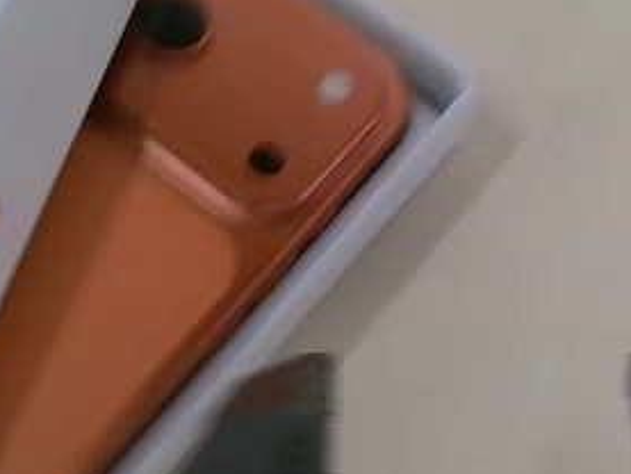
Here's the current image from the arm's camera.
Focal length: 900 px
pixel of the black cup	Black cup not found.
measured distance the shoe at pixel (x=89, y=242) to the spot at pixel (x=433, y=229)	No shoe in this image.
